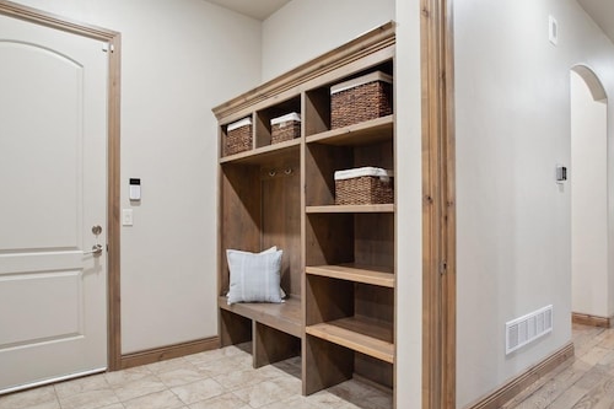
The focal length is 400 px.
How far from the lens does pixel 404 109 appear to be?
5.81ft

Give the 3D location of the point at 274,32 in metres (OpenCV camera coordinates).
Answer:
(-0.29, -1.54, 3.65)

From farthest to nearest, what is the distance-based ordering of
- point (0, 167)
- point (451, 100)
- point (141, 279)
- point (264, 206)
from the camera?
point (264, 206) → point (141, 279) → point (0, 167) → point (451, 100)

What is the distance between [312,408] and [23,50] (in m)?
2.83

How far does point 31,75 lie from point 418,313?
2738 millimetres

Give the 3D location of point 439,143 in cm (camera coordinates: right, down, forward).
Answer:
(54, -25, 165)

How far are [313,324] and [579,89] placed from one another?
353cm

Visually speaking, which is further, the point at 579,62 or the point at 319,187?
the point at 579,62

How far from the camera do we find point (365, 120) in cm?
215

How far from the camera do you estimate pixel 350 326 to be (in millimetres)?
2400

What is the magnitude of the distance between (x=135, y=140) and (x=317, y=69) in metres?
1.49

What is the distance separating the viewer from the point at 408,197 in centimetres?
175

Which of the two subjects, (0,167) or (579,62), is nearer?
(0,167)

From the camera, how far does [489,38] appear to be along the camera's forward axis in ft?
7.14

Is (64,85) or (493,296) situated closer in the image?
(493,296)

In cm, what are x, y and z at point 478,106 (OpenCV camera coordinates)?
(87, -50, 204)

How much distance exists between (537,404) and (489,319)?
2.01 feet

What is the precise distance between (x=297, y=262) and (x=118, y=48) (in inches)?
80.8

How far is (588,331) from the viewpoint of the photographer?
3.57m

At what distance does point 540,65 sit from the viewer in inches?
105

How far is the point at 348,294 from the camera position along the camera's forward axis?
2.63 meters

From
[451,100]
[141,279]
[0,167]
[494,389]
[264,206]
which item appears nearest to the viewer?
[451,100]

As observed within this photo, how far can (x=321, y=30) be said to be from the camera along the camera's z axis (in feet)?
10.4
